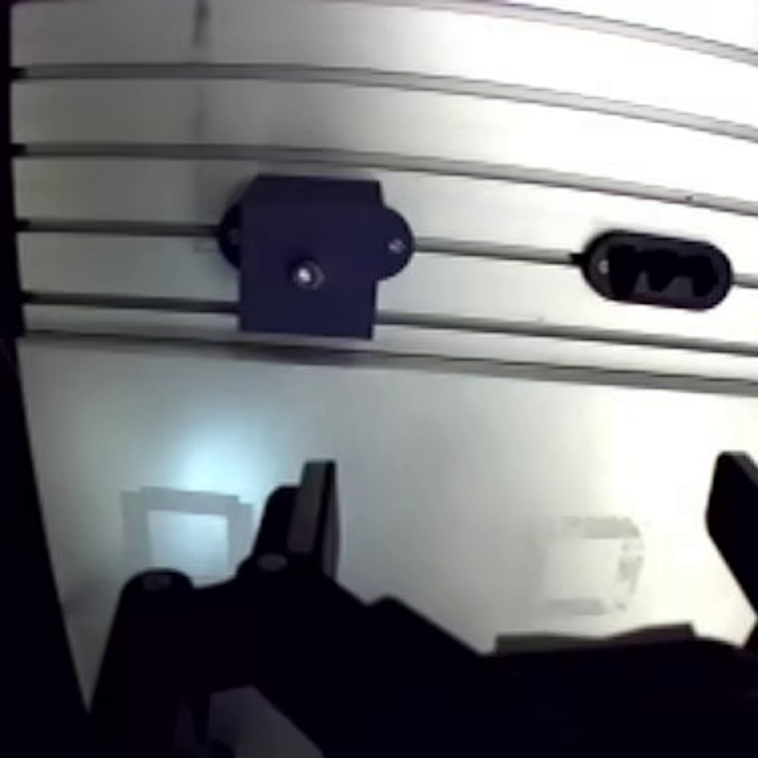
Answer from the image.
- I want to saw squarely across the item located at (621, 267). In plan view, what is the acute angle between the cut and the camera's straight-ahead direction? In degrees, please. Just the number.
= 3
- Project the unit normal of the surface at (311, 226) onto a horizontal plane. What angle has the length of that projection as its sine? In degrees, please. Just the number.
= 0
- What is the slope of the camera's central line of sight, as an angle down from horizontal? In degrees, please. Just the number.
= 67
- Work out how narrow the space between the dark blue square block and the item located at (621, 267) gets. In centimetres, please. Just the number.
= 11
